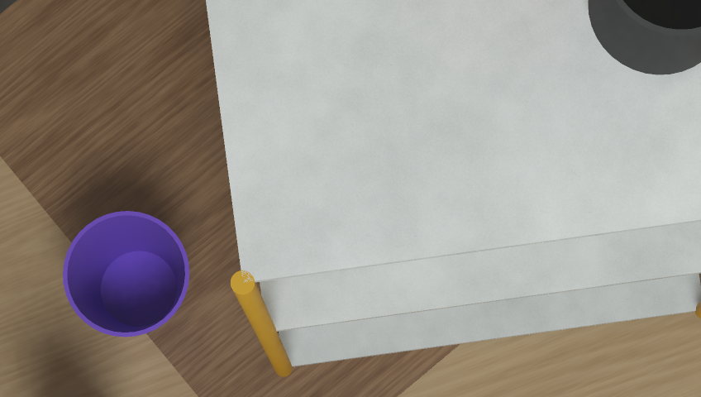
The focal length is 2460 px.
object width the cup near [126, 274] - 0.09 m.
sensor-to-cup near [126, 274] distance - 1.78 m.
